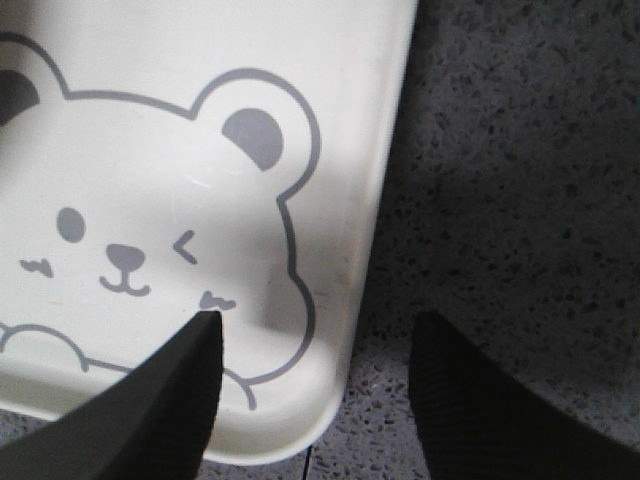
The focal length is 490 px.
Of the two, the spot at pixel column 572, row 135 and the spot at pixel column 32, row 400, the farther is the spot at pixel column 32, row 400.
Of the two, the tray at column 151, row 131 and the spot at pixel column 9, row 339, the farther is the spot at pixel column 9, row 339.
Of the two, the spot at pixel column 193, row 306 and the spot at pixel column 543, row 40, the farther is the spot at pixel column 193, row 306.
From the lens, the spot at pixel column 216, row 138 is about 129 mm away.
